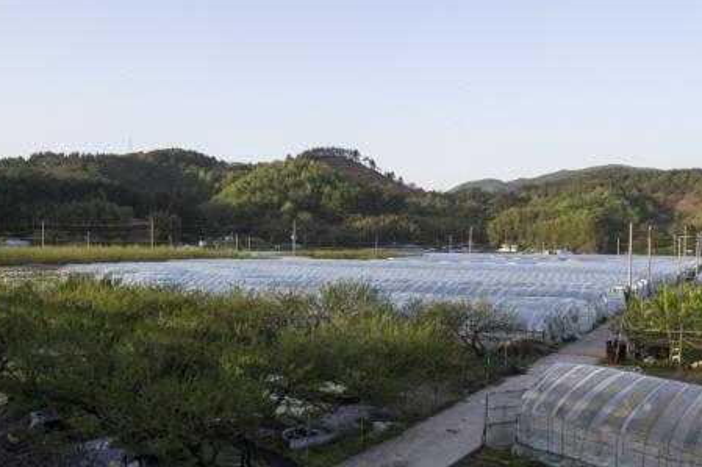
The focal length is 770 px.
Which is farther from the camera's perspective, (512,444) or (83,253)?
(83,253)

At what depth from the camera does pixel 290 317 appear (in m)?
26.7

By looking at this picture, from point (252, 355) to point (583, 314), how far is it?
25.4 m

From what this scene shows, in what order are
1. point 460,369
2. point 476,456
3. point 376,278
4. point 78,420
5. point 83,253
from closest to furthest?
1. point 78,420
2. point 476,456
3. point 460,369
4. point 376,278
5. point 83,253

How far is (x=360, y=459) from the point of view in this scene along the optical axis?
17439 millimetres

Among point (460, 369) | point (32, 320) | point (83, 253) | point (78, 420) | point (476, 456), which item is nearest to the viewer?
point (78, 420)

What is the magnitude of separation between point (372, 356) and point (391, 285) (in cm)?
2615

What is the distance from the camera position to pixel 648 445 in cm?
1509

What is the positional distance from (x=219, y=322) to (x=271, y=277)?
2786 cm

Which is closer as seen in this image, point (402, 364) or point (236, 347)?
point (236, 347)

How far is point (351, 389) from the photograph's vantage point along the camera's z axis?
18.6m

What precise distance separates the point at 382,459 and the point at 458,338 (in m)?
13.3

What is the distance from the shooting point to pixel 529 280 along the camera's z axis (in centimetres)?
4962

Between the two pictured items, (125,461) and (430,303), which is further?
(430,303)

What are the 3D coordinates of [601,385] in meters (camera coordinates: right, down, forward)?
(5.64, 3.42, 17.30)

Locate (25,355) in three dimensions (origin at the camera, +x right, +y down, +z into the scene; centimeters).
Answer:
(-689, 259, 1640)

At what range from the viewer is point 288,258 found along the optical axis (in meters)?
79.8

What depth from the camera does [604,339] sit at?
36.0m

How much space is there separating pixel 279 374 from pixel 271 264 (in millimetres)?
47856

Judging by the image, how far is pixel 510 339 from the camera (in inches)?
1257

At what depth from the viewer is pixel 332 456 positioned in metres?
17.4

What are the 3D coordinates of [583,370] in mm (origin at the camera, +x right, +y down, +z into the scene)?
(5583, 3300, 18414)

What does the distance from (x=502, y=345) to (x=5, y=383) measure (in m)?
20.2
